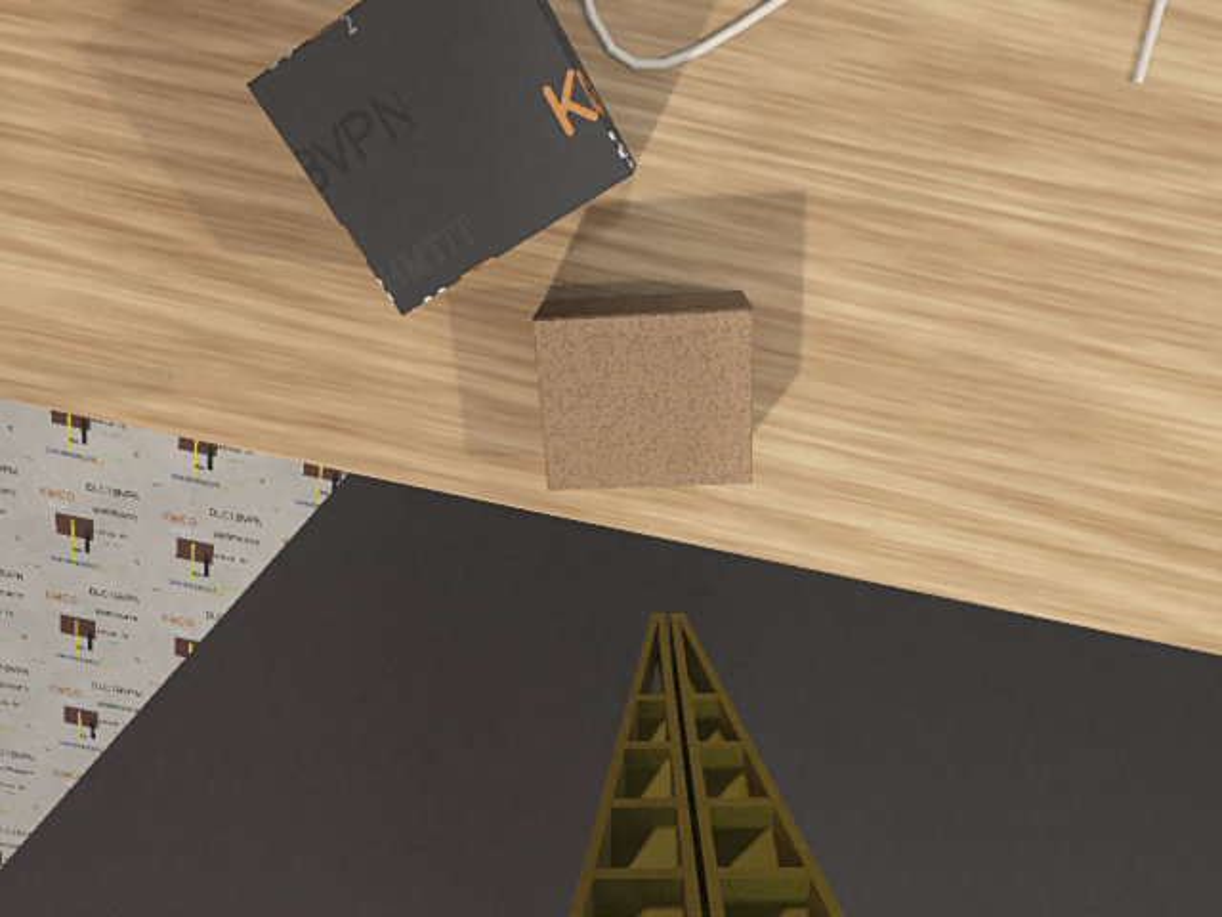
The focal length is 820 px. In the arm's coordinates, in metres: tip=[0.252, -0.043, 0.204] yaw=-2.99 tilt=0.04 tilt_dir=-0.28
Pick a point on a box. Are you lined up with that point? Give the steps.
Box: at (646, 390)
Spot straight below the gripper: (657, 433)
Error right in the image ≈ -0.004 m
Error up in the image ≈ 0.014 m
Image right, in the arm's axes = (cos(yaw), sin(yaw)) = (cos(-2.99), sin(-2.99)) = (-0.989, -0.151)
Image up, in the arm's axes = (-sin(yaw), cos(yaw)) = (0.151, -0.989)
Move = error right × image right + error up × image up = -0.004 × (-0.989, -0.151) + 0.014 × (0.151, -0.989) = (0.006, -0.013) m
Target = tip + move = (0.252, -0.043) + (0.006, -0.013) = (0.258, -0.056) m
Distance to move = √(0.006² + (-0.013)²) = 0.014 m
Lined up (within 0.02 m)? 0.014 < 0.02, so yes
